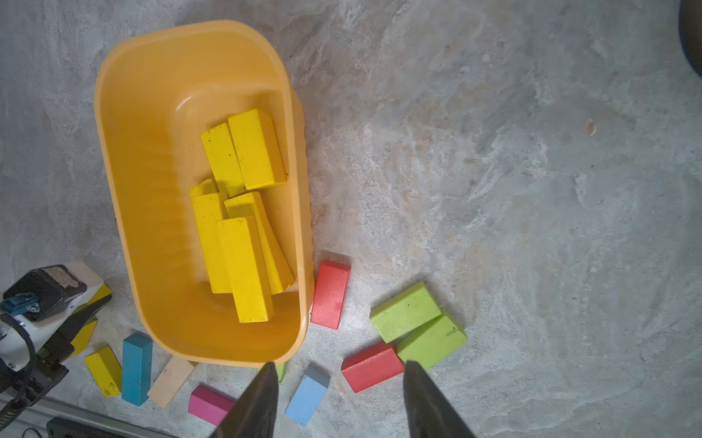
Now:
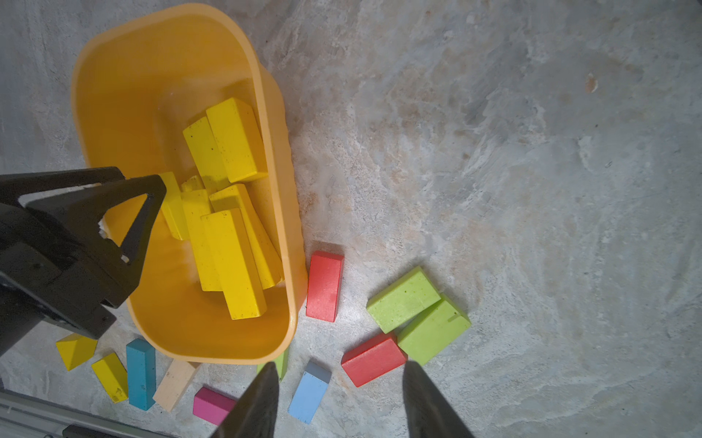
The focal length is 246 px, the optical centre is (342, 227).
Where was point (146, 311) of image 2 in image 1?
[151, 308]
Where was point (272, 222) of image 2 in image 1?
[283, 230]
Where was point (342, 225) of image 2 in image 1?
[351, 237]
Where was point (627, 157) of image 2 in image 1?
[617, 196]
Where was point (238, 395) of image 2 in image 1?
[236, 395]
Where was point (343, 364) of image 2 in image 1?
[343, 370]
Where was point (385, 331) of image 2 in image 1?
[386, 341]
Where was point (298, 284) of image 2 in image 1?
[309, 292]
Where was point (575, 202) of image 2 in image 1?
[569, 233]
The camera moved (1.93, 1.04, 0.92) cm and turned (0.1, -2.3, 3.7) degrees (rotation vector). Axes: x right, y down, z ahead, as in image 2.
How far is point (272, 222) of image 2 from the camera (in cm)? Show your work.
In image 1: (283, 230)
Lens distortion: small
Without the rotation = (283, 230) rotated by (-0.1, 2.3, -3.7) degrees = (294, 234)
Parallax in x = 294 - 272 = 22 px
Pixels from centre = 294 - 342 = -48 px
Depth = (focal length * move right - pixels from centre * move ahead) / parallax = (246 * 1.93 - (-48) * 0.92) / 22 = (474.78 - (-44.16)) / 22 = 518.94 / 22 = 23.6 cm
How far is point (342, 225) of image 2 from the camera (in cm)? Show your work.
In image 1: (351, 237)
Lens distortion: small
Without the rotation = (351, 237) rotated by (-0.1, 2.3, -3.7) degrees = (362, 237)
Parallax in x = 362 - 342 = 20 px
Pixels from centre = 362 - 342 = 20 px
Depth = (focal length * move right - pixels from centre * move ahead) / parallax = (246 * 1.93 - 20 * 0.92) / 20 = (474.78 - 18.4) / 20 = 456.38 / 20 = 22.8 cm
